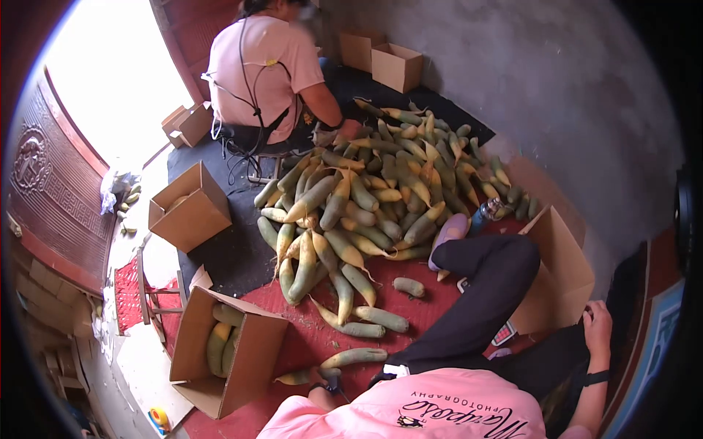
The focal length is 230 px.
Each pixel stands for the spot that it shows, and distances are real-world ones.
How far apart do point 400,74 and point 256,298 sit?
1.672m

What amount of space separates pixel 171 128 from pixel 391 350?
1.978 m

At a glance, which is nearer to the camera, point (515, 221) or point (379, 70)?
point (515, 221)

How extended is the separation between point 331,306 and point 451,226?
55.2 cm

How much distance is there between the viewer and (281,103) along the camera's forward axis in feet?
2.168

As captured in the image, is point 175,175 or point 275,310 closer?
point 275,310

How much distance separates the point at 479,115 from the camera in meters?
1.340

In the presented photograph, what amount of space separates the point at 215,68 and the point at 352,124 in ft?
2.069

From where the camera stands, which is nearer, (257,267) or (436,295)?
(436,295)

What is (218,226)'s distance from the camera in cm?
93.4

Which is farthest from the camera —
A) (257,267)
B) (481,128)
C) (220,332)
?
(481,128)

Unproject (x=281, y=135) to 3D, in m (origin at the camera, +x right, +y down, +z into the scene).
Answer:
(-0.251, -0.314, 0.756)

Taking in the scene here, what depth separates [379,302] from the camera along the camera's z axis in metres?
0.822

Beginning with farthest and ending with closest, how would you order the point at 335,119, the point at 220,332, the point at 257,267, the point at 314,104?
the point at 257,267 > the point at 335,119 > the point at 314,104 > the point at 220,332

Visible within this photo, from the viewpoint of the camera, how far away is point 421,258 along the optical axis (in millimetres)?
845

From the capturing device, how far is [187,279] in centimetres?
86.7

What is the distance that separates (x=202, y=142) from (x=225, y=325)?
57.82 inches

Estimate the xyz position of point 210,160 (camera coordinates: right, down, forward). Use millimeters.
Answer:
(-932, -409, 1264)

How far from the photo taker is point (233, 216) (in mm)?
1019

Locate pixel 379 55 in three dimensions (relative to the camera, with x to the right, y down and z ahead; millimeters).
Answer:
(230, -1286, 1390)

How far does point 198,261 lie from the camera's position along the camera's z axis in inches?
36.10

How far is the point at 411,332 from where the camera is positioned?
0.745 m

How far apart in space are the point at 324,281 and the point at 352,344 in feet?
0.873
